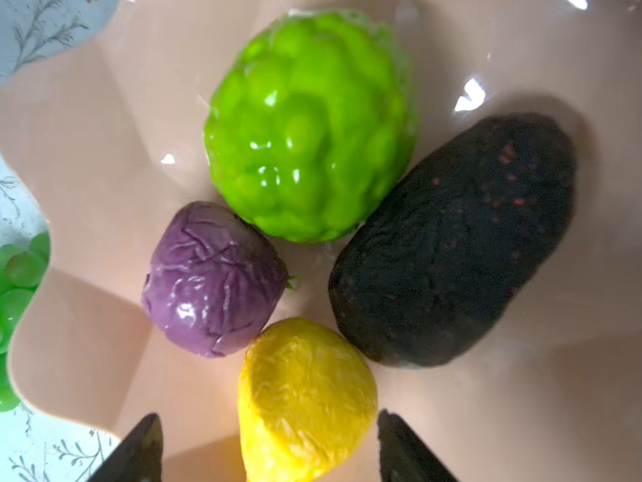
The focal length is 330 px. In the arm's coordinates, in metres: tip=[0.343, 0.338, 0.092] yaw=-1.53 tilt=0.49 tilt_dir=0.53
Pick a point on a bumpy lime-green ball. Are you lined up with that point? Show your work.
Bumpy lime-green ball: pixel (311, 126)
Going straight down, the gripper lands at: (280, 408)
Offset right in the image ≈ 0.012 m
Offset up in the image ≈ 0.080 m
Image right, in the arm's axes = (cos(yaw), sin(yaw)) = (cos(-1.53), sin(-1.53)) = (0.041, -0.999)
Image up, in the arm's axes = (-sin(yaw), cos(yaw)) = (0.999, 0.041)
Move = offset right · image right + offset up · image up = 0.012 · (0.041, -0.999) + 0.080 · (0.999, 0.041) = (0.080, -0.009) m
Target = tip + move = (0.343, 0.338) + (0.080, -0.009) = (0.423, 0.329) m
Distance to move = √(0.080² + (-0.009)²) = 0.081 m
Lined up (within 0.02 m)? 0.081 ≥ 0.02, so no
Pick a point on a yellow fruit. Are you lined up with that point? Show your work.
Yellow fruit: pixel (307, 396)
Going straight down, the gripper lands at: (280, 408)
Offset right in the image ≈ 0.008 m
Offset up in the image ≈ 0.005 m
Image right, in the arm's axes = (cos(yaw), sin(yaw)) = (cos(-1.53), sin(-1.53)) = (0.041, -0.999)
Image up, in the arm's axes = (-sin(yaw), cos(yaw)) = (0.999, 0.041)
Move = offset right · image right + offset up · image up = 0.008 · (0.041, -0.999) + 0.005 · (0.999, 0.041) = (0.005, -0.008) m
Target = tip + move = (0.343, 0.338) + (0.005, -0.008) = (0.348, 0.330) m
Distance to move = √(0.005² + (-0.008)²) = 0.009 m
Lined up (within 0.02 m)? 0.009 < 0.02, so yes
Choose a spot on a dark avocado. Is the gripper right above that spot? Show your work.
Dark avocado: pixel (455, 241)
Going straight down, the gripper lands at: (280, 408)
Offset right in the image ≈ 0.051 m
Offset up in the image ≈ 0.051 m
Image right, in the arm's axes = (cos(yaw), sin(yaw)) = (cos(-1.53), sin(-1.53)) = (0.041, -0.999)
Image up, in the arm's axes = (-sin(yaw), cos(yaw)) = (0.999, 0.041)
Move = offset right · image right + offset up · image up = 0.051 · (0.041, -0.999) + 0.051 · (0.999, 0.041) = (0.053, -0.049) m
Target = tip + move = (0.343, 0.338) + (0.053, -0.049) = (0.396, 0.289) m
Distance to move = √(0.053² + (-0.049)²) = 0.072 m
Lined up (within 0.02 m)? 0.072 ≥ 0.02, so no
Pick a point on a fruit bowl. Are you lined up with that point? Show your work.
Fruit bowl: pixel (589, 420)
Going straight down, the gripper lands at: (280, 408)
Offset right in the image ≈ 0.097 m
Offset up in the image ≈ -0.004 m
Image right, in the arm's axes = (cos(yaw), sin(yaw)) = (cos(-1.53), sin(-1.53)) = (0.041, -0.999)
Image up, in the arm's axes = (-sin(yaw), cos(yaw)) = (0.999, 0.041)
Move = offset right · image right + offset up · image up = 0.097 · (0.041, -0.999) + (-0.004) · (0.999, 0.041) = (0.000, -0.097) m
Target = tip + move = (0.343, 0.338) + (0.000, -0.097) = (0.343, 0.241) m
Distance to move = √(0.000² + (-0.097)²) = 0.097 m
Lined up (within 0.02 m)? 0.097 ≥ 0.02, so no
